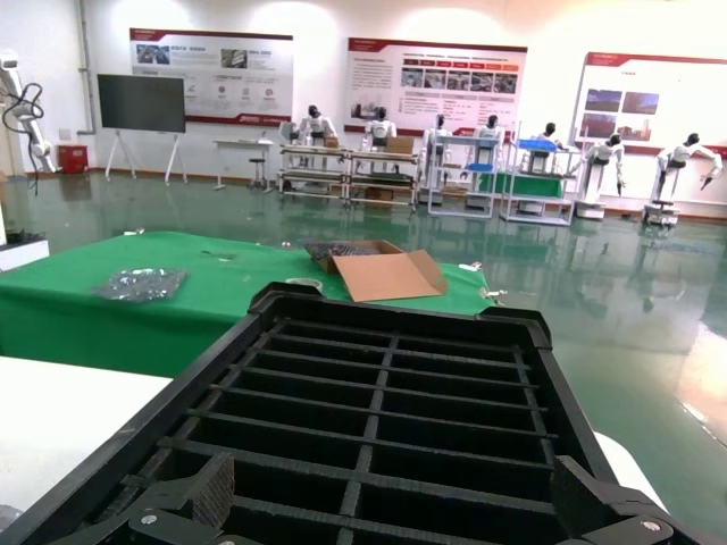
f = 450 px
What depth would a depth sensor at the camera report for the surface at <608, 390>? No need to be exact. 234 cm
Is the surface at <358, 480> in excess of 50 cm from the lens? No
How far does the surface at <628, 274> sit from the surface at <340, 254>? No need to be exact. 408 cm
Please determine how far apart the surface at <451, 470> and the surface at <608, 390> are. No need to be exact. 239 cm
